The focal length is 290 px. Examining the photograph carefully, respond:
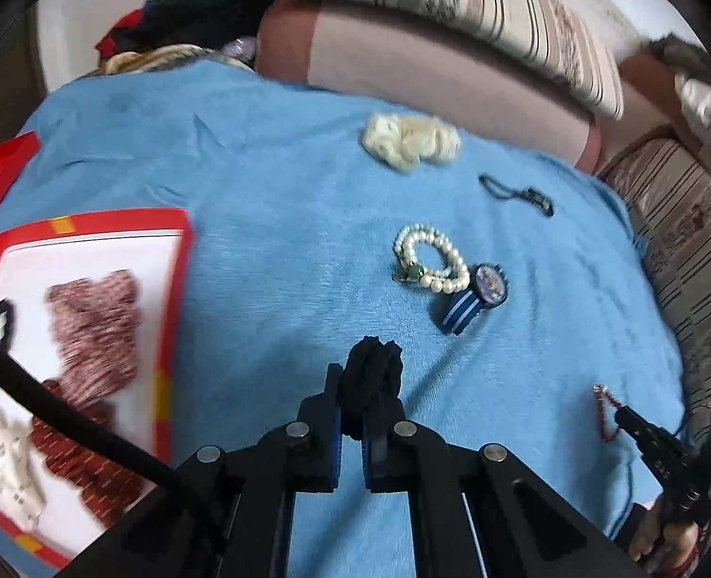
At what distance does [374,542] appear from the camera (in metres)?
0.124

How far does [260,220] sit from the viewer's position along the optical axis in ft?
0.716

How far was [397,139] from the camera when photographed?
29.1 cm

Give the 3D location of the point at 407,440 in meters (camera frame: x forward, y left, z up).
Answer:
(0.074, -0.015, -0.044)

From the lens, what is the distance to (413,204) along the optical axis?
275 millimetres

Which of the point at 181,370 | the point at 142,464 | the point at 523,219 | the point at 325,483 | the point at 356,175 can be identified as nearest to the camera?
the point at 142,464

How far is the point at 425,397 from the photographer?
18.1cm

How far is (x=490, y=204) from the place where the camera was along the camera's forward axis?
0.312m

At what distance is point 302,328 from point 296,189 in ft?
0.428

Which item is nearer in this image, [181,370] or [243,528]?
[243,528]

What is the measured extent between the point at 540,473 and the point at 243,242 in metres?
0.306

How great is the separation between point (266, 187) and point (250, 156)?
55mm

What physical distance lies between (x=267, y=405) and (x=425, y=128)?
329 mm

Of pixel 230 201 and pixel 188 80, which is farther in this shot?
pixel 188 80

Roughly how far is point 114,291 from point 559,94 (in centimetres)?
74.9

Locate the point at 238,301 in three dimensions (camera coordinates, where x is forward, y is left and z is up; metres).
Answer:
(0.183, 0.079, -0.008)

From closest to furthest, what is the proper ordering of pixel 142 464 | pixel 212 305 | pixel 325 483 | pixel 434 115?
1. pixel 142 464
2. pixel 325 483
3. pixel 212 305
4. pixel 434 115

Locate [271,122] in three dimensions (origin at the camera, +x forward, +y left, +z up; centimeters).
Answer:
(29.6, 10.0, 20.2)

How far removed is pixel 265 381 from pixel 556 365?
0.257 meters

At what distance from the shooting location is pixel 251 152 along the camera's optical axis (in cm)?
26.1

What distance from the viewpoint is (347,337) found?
0.191 m

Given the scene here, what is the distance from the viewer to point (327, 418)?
0.087m
